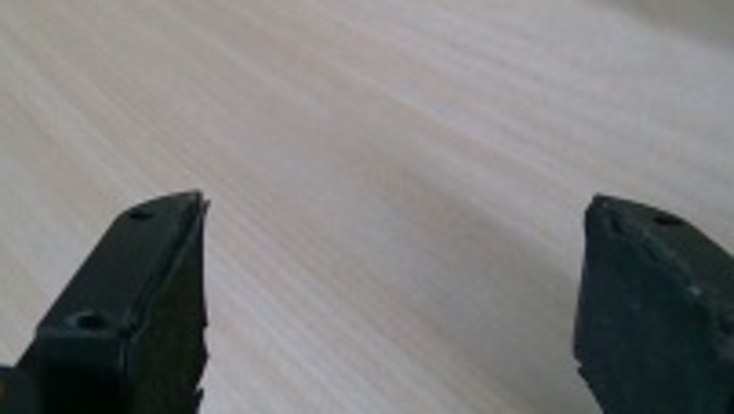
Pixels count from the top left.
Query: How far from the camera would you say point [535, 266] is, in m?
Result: 0.160
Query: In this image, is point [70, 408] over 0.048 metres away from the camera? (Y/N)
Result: Y
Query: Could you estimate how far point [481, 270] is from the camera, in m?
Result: 0.163
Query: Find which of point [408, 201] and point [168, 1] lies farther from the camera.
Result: point [168, 1]
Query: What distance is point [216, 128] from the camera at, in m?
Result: 0.200
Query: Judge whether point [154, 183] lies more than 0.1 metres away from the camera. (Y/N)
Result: Y
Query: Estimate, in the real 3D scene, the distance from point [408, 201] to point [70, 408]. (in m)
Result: 0.113
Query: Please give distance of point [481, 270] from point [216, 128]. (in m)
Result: 0.079
